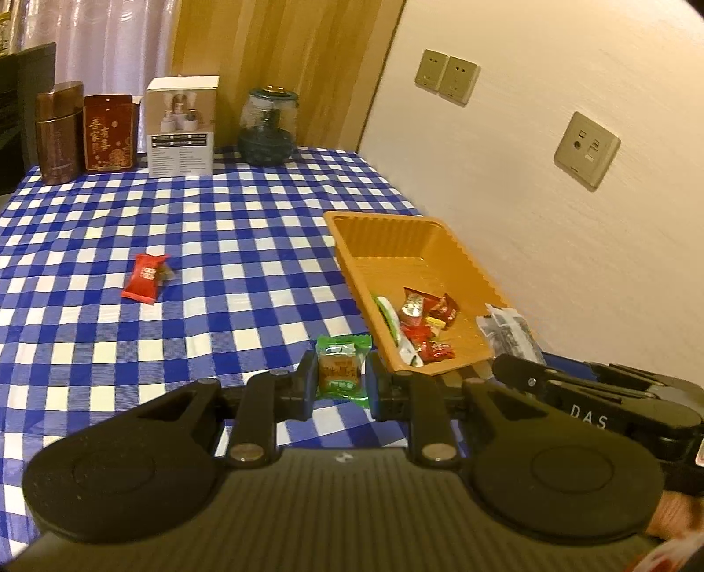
1. In this picture, how far from the camera is the wall sockets at (447, 82)?
The camera is separated from the wall sockets at (447, 82) by 21.9 inches.
2. In this picture, how far from the camera is the red candy at (145, 278)?
The camera is separated from the red candy at (145, 278) by 13.7 inches.
3. In this picture, how far from the camera is point (415, 255)?
The camera is separated from point (415, 255) by 21.8 inches.
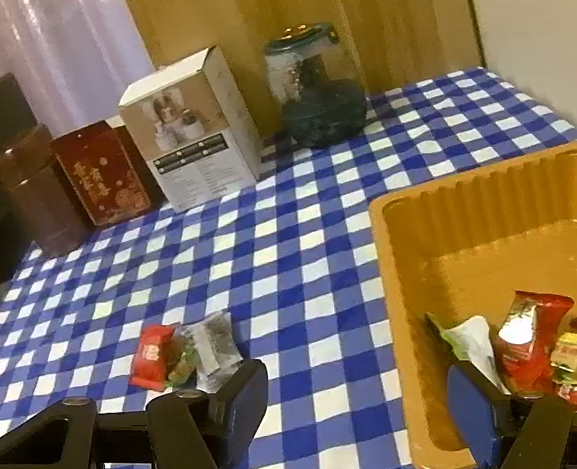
4. In this picture, how far from the camera is the orange ribbed plastic tray at (495, 212)?
The camera is separated from the orange ribbed plastic tray at (495, 212) by 17.3 inches.
5. In this picture, how far from the camera is point (224, 360)?
The camera is separated from point (224, 360) by 17.2 inches.
6. In this picture, how far from the camera is point (114, 143)?
The camera is separated from point (114, 143) by 28.6 inches.
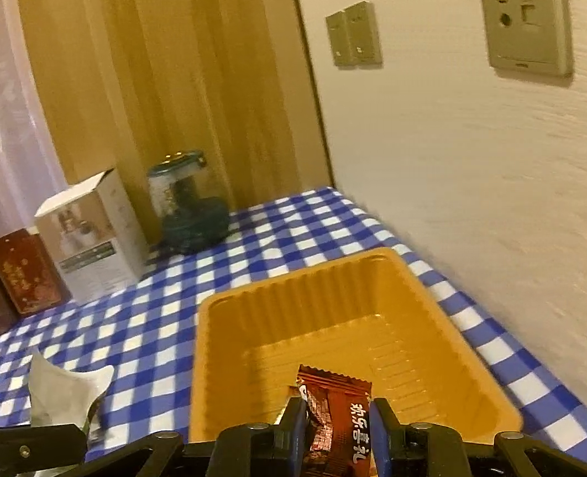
7. In this picture, how far from the camera is the brown candy at (339, 433)?
The camera is separated from the brown candy at (339, 433) by 5.0 inches.
8. In this picture, how far from the camera is the orange tray at (283, 325)?
The camera is separated from the orange tray at (283, 325) by 17.5 inches.
9. In this picture, how far from the camera is point (514, 202)?
The camera is separated from point (514, 202) by 12.6 inches.
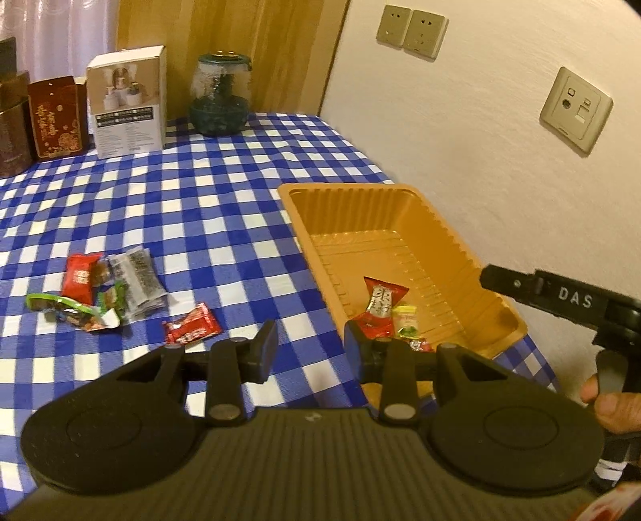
10. In this picture, how far from the camera is the white wall at (481, 152)?
The camera is separated from the white wall at (481, 152) by 15.1 inches.
11. In this picture, how far from the camera is the small red candy at (192, 330)?
The camera is separated from the small red candy at (192, 330) by 10.2 inches.
12. In this picture, how far from the camera is the red-and-white snack packet at (381, 307)?
The camera is separated from the red-and-white snack packet at (381, 307) by 11.7 inches.
